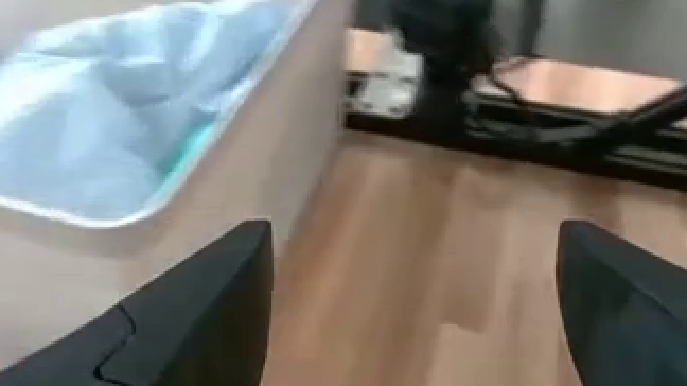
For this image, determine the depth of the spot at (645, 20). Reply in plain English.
Roughly 250.9 cm.

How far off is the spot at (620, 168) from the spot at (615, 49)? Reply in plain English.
Around 192.2 cm, point to point.

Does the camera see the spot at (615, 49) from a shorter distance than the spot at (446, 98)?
nope

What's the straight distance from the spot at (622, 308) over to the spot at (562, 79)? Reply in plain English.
Looks like 70.6 cm.

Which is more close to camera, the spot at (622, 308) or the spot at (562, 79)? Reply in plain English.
That would be the spot at (622, 308).

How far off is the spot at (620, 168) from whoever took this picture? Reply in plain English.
Roughly 63.4 cm.

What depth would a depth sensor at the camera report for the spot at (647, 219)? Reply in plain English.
The camera is 60.0 cm from the spot at (647, 219).

